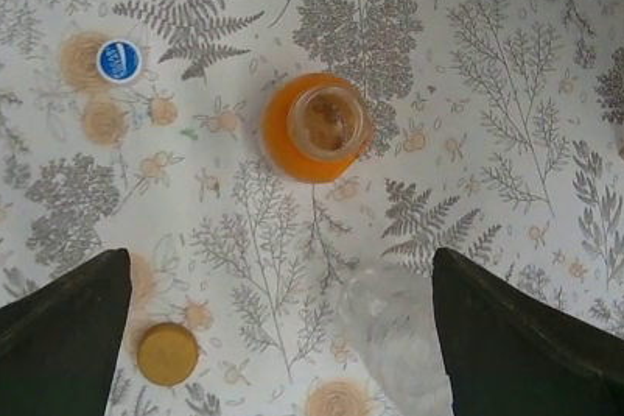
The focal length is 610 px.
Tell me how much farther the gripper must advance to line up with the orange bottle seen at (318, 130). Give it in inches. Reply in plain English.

Around 5.6in forward.

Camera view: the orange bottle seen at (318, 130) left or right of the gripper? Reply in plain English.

That's right.

